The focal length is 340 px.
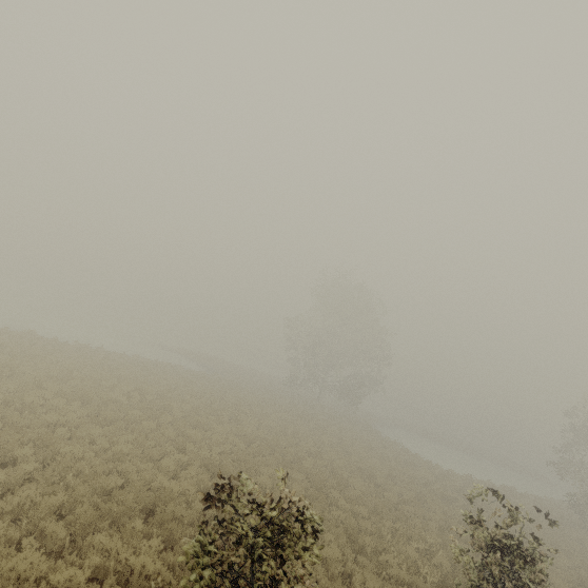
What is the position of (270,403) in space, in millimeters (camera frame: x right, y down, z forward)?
(-2318, 10781, 32899)

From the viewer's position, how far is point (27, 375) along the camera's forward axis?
16.0 metres

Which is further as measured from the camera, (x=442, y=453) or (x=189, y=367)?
(x=442, y=453)

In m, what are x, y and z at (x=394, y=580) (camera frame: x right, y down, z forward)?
(3.04, 8.68, 10.11)

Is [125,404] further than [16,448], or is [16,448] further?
[125,404]

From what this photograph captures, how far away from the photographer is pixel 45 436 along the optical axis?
1051 cm

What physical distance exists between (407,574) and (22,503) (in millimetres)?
10654

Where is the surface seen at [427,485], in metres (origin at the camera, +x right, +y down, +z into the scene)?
(8.91, 12.86, 22.42)

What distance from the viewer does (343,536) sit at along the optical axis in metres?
11.0

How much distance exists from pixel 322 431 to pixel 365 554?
16345mm

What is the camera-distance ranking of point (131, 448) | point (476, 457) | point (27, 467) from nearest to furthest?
point (27, 467) < point (131, 448) < point (476, 457)

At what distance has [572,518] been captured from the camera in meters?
29.2

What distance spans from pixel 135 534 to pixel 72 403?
841 cm

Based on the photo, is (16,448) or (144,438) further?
(144,438)

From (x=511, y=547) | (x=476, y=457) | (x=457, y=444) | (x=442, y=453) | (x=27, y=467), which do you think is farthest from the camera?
(x=457, y=444)

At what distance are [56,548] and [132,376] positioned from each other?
17.5 meters

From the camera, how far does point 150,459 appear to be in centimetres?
1231
